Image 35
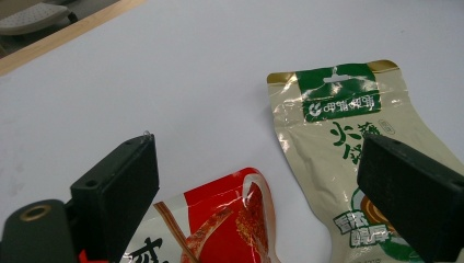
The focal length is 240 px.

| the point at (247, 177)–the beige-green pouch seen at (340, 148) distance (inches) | 3.1 |
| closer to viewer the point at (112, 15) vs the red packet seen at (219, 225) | red packet seen at (219, 225) |
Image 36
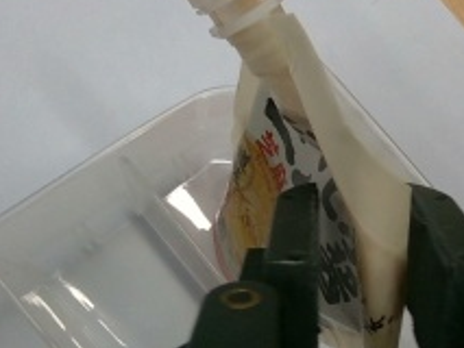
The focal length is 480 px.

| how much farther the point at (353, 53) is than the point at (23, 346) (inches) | 2.0 |
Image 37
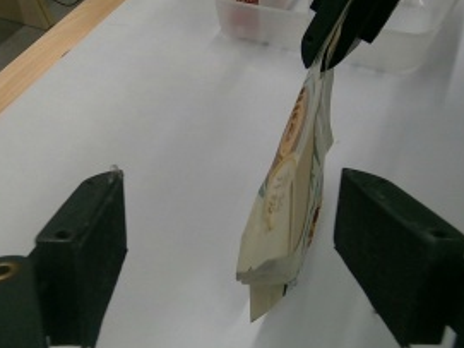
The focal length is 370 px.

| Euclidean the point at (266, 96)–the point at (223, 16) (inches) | 4.5 |
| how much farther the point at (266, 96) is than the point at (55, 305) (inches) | 11.9 |
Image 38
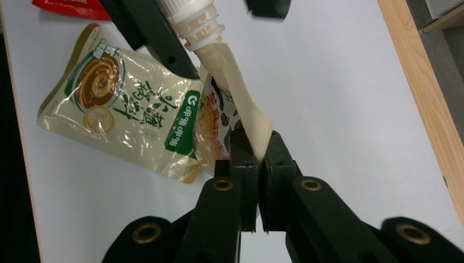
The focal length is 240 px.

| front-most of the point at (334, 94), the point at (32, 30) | point at (32, 30) |
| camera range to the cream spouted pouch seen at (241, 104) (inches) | 3.3 |
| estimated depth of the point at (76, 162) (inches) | 9.5 |
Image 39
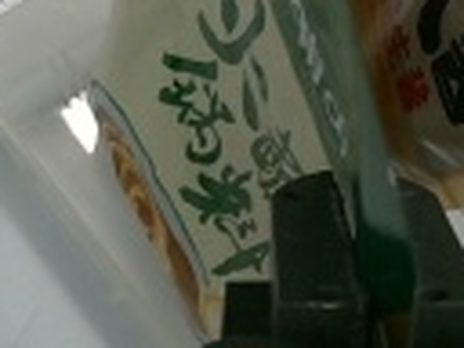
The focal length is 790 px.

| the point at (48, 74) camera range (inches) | 9.5 |
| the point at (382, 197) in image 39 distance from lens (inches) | 3.4 |
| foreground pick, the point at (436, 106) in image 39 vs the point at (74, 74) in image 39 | point at (436, 106) in image 39 |
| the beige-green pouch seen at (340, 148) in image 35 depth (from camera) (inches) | 7.3 |
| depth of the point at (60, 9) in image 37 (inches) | 61.6 |
